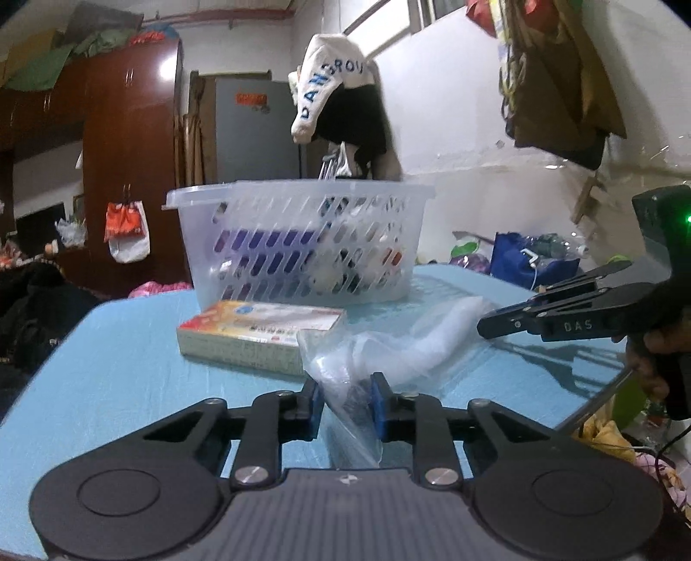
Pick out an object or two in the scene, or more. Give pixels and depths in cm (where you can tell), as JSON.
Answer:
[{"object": "clear plastic bag", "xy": [401, 341]}, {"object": "box", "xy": [259, 330], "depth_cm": 22.2}]

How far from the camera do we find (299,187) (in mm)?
269

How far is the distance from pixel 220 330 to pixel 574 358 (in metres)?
0.285

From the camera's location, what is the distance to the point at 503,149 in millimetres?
861

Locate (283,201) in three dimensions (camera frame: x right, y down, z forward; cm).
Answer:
(-5.5, -9.4, 27.7)

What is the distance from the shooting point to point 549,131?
0.516 meters

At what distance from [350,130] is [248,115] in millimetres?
1629

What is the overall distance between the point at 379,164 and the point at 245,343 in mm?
1550

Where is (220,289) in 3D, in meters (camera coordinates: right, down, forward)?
(-0.120, -0.016, 0.297)

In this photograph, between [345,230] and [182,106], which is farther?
[182,106]

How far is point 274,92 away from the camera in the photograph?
240.0cm

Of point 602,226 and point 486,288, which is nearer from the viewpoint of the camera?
point 486,288

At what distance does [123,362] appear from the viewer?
22.0 cm

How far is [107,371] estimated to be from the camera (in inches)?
8.07

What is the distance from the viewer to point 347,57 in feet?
4.150

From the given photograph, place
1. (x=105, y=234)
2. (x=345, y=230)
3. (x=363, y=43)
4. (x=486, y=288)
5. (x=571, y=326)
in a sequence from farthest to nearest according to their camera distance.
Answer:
(x=105, y=234) > (x=363, y=43) > (x=486, y=288) > (x=345, y=230) > (x=571, y=326)

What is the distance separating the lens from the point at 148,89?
5.546 feet

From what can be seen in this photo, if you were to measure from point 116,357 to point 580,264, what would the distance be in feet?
3.163
